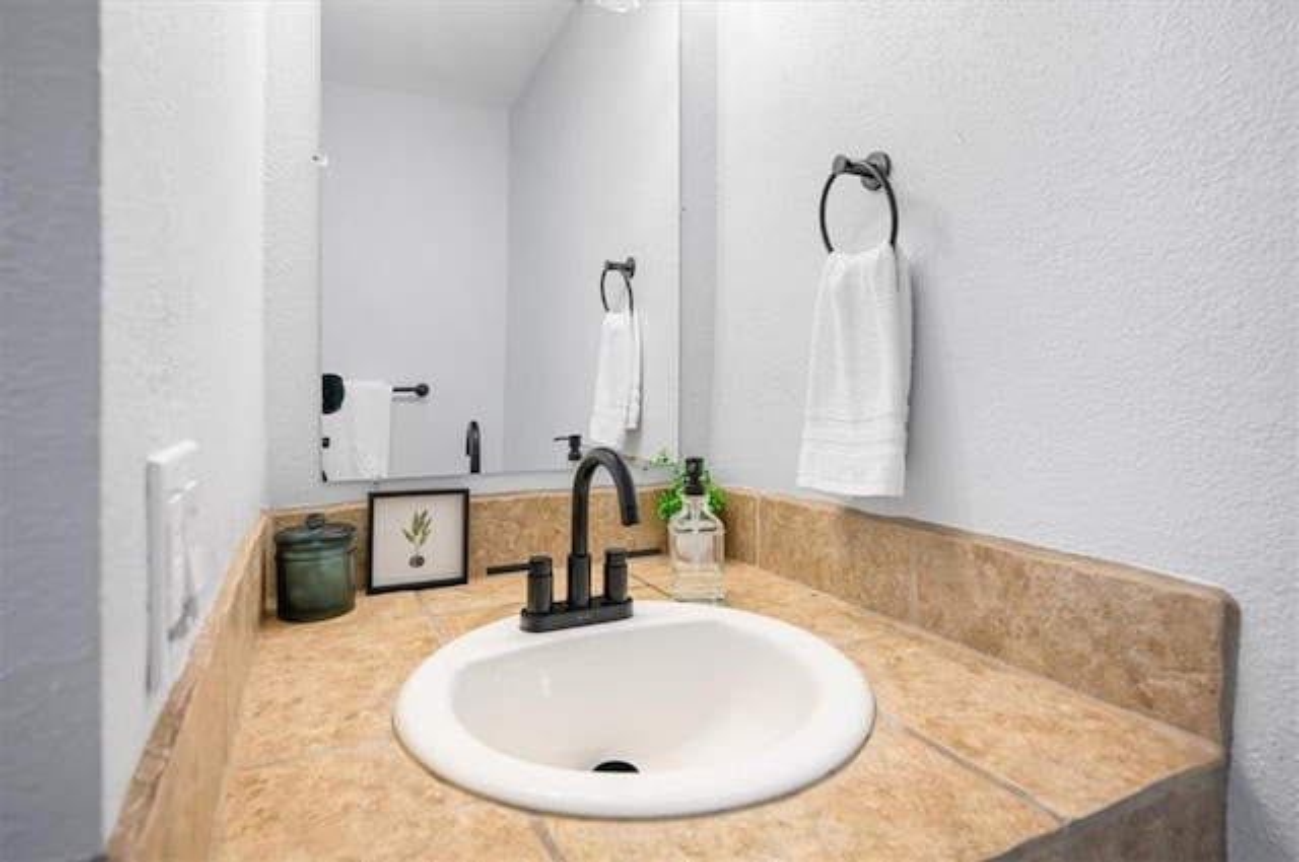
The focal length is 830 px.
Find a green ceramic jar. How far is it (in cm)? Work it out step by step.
Pixel: (315, 570)
Edge pixels: (307, 621), (323, 516)
Apparent size = √((323 − 307)² + (621 − 516)²) = 106 px
Physical size ≈ 11.9 cm
Depth = focal length × physical size / apparent size = 830 × 11.9 / 106 = 93.2 cm
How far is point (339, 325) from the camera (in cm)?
106.7
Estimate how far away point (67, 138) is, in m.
0.350
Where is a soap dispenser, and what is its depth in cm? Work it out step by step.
Pixel: (697, 544)
Edge pixels: (693, 459), (701, 601)
Apparent size = √((701 − 693)² + (601 − 459)²) = 142 px
Physical size ≈ 18.1 cm
Depth = focal length × physical size / apparent size = 830 × 18.1 / 142 = 105.8 cm
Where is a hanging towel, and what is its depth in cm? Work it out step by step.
Pixel: (859, 378)
Edge pixels: (851, 495), (867, 252)
Apparent size = √((867 − 851)² + (495 − 252)²) = 244 px
Physical size ≈ 27.6 cm
Depth = focal length × physical size / apparent size = 830 × 27.6 / 244 = 93.9 cm
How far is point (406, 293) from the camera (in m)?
1.099
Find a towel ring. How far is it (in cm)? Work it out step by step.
Pixel: (867, 179)
Edge pixels: (823, 240), (885, 153)
Apparent size = √((885 − 823)² + (240 − 153)²) = 107 px
Physical size ≈ 12.3 cm
Depth = focal length × physical size / apparent size = 830 × 12.3 / 107 = 95.4 cm
